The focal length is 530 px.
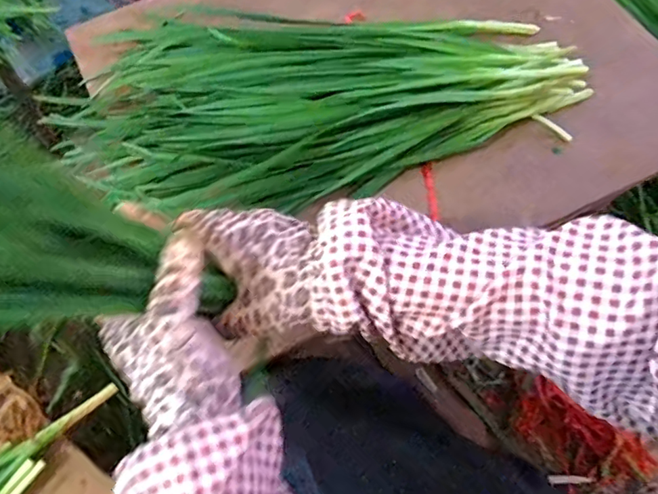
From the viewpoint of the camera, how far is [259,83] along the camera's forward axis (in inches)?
21.15

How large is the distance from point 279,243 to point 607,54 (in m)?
0.450

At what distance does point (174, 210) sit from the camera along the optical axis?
51.3cm

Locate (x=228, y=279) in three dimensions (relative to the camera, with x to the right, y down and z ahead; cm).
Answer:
(-6.7, 2.2, 34.8)

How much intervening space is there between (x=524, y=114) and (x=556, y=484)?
544 mm

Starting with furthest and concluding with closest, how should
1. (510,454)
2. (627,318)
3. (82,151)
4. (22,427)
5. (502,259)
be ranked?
(510,454) → (82,151) → (22,427) → (502,259) → (627,318)

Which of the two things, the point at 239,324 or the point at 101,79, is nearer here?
the point at 239,324

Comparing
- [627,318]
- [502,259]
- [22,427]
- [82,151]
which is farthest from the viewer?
[82,151]

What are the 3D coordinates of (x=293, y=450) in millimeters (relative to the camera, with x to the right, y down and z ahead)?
(-31, 174, 453)

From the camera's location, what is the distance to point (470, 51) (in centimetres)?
54.5

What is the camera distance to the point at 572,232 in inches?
13.52

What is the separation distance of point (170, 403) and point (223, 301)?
83mm

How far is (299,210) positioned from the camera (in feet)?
1.760

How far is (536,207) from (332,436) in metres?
0.297

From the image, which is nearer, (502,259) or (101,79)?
(502,259)

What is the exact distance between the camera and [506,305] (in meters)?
0.336

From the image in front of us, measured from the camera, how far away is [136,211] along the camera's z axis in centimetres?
50.8

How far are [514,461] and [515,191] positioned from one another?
458mm

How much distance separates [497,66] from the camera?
0.529 metres

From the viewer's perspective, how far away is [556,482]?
2.624 ft

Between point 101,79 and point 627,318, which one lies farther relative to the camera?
point 101,79

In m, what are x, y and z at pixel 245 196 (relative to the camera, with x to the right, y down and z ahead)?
(-0.084, -0.050, 0.523)

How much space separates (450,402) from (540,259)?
0.560 m
